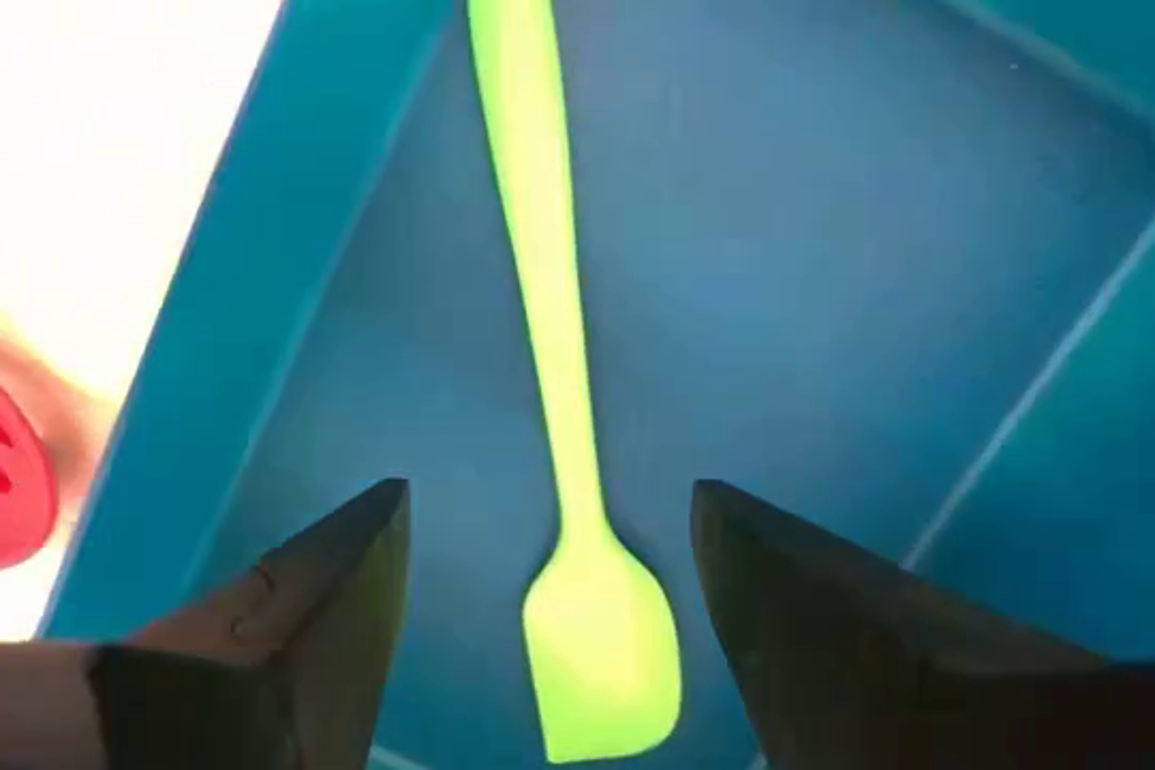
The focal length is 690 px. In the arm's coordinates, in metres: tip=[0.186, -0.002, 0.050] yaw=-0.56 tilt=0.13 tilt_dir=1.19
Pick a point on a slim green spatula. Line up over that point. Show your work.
Slim green spatula: pixel (557, 428)
Going straight down, the gripper lands at: (537, 408)
Error right in the image ≈ 0.005 m
Error up in the image ≈ -0.004 m
Image right, in the arm's axes = (cos(yaw), sin(yaw)) = (cos(-0.56), sin(-0.56)) = (0.847, -0.531)
Image up, in the arm's axes = (-sin(yaw), cos(yaw)) = (0.531, 0.847)
Move = error right × image right + error up × image up = 0.005 × (0.847, -0.531) + (-0.004) × (0.531, 0.847) = (0.002, -0.006) m
New position = tip + move = (0.186, -0.002) + (0.002, -0.006) = (0.188, -0.008) m
Length of the move = √(0.002² + (-0.006)²) = 0.006 m
Lined up before the move (within 0.02 m)? 0.006 < 0.02, so yes
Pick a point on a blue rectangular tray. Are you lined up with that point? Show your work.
Blue rectangular tray: pixel (830, 255)
Going straight down, the gripper lands at: (537, 408)
Error right in the image ≈ 0.067 m
Error up in the image ≈ 0.037 m
Image right, in the arm's axes = (cos(yaw), sin(yaw)) = (cos(-0.56), sin(-0.56)) = (0.847, -0.531)
Image up, in the arm's axes = (-sin(yaw), cos(yaw)) = (0.531, 0.847)
Move = error right × image right + error up × image up = 0.067 × (0.847, -0.531) + 0.037 × (0.531, 0.847) = (0.076, -0.004) m
New position = tip + move = (0.186, -0.002) + (0.076, -0.004) = (0.262, -0.006) m
Length of the move = √(0.076² + (-0.004)²) = 0.076 m
Lined up (within 0.02 m)? 0.076 ≥ 0.02, so no
